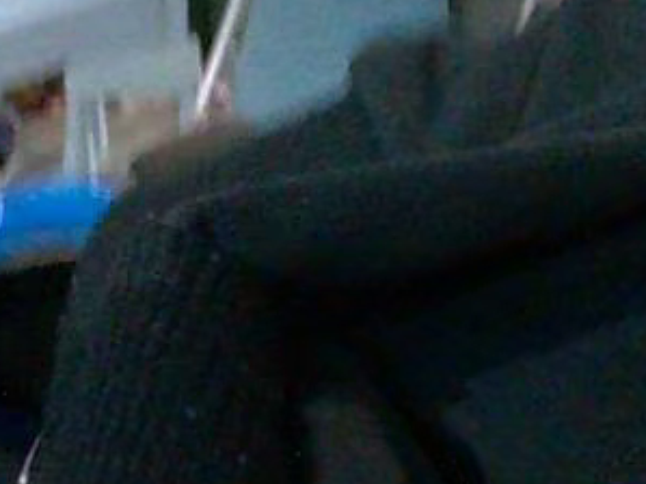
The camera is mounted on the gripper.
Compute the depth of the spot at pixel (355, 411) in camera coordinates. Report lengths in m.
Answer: Depth: 0.076 m.
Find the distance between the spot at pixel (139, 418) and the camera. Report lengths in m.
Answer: The spot at pixel (139, 418) sits about 0.064 m away.
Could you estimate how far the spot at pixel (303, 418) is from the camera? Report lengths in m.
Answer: I'd say 0.073 m.
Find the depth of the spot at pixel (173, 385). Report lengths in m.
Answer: Looks like 0.066 m.
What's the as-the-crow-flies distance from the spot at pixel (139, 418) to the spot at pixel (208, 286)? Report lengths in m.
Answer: It's about 0.015 m.
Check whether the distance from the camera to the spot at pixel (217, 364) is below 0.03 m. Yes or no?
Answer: No.
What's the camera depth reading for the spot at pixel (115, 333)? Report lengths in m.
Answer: Somewhere near 0.070 m.
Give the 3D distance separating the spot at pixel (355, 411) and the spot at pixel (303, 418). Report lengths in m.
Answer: It's about 0.005 m.
